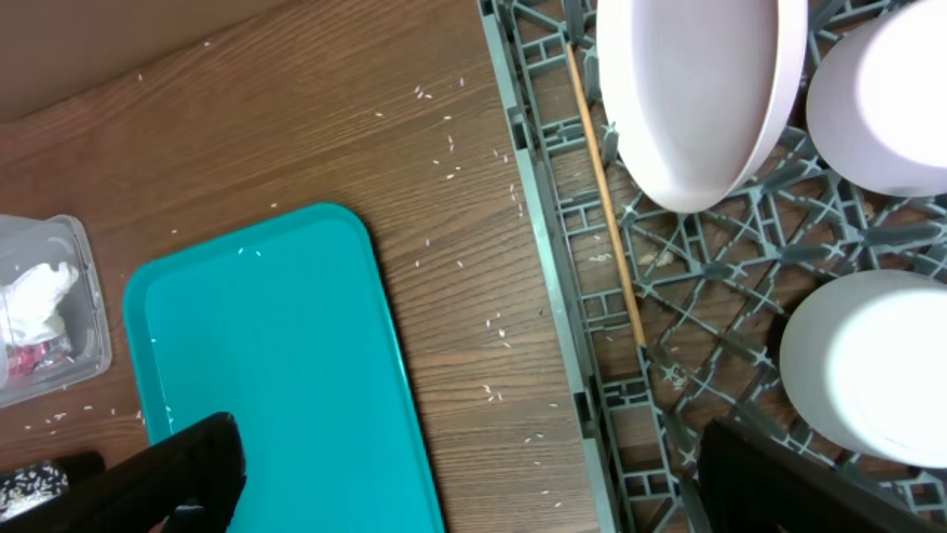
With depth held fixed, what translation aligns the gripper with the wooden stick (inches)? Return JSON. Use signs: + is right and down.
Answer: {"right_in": 3.1, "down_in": -2.2}
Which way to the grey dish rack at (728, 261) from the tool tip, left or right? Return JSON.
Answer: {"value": "right"}
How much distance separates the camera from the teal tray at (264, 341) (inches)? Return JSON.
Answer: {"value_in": 18.9}
